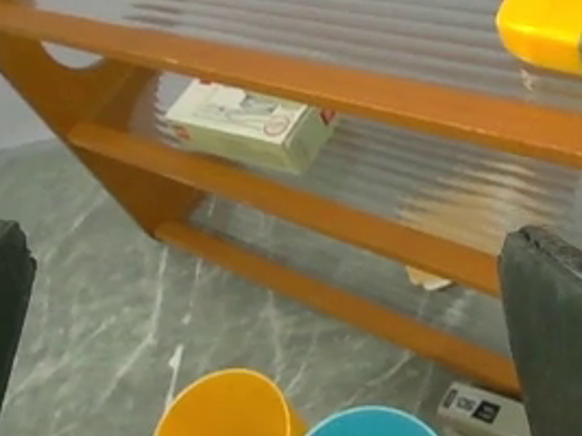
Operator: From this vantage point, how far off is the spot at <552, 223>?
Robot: Maybe 464 millimeters.
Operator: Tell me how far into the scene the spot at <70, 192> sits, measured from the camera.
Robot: 902 millimeters or so.
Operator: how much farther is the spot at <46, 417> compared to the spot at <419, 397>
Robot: by 131 millimeters
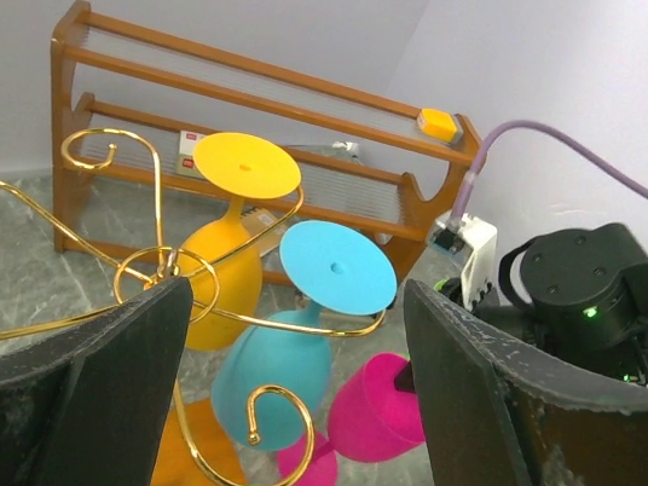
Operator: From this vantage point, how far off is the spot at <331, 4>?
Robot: Maybe 805 millimeters.
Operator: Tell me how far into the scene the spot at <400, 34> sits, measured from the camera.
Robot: 945 millimeters or so.
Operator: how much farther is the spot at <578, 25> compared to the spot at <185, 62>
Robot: by 207 millimeters
